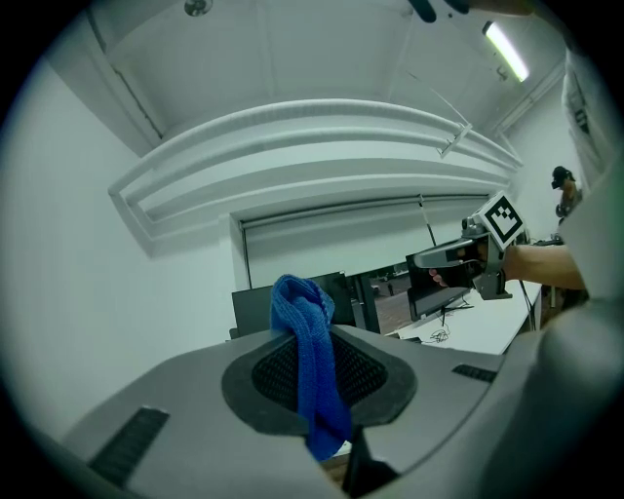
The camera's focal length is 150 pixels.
What's the z-distance of the surface at (395, 172) from the camera in cm? Leave out the unit.
118.7

Say which is more distant from the camera: the cloth near (310, 363) or the surface at (368, 176).
surface at (368, 176)

Which has more distance from the camera: the surface at (320, 214) or the surface at (199, 134)?
surface at (320, 214)

closer one? the surface at (235, 219) / the surface at (372, 212)
surface at (235, 219)

The surface at (320, 214) and the cloth near (310, 363): distance in cm? Leave out the unit.
124.3

Tell me the distance from the viewpoint to the surface at (311, 259). (in cm) Leave out the unit.
118.2

